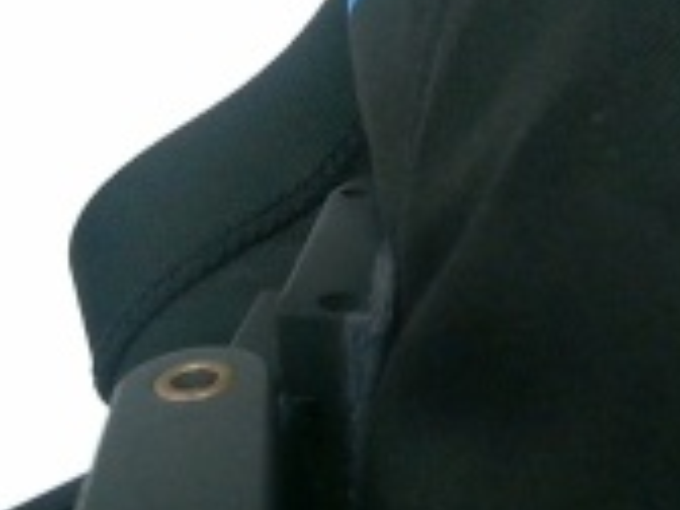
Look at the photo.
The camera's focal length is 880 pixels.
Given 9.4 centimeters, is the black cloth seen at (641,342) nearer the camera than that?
yes
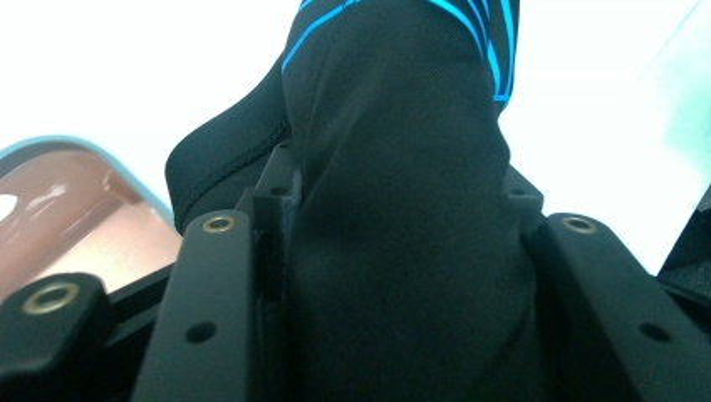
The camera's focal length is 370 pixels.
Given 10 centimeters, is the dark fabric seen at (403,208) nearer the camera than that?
yes
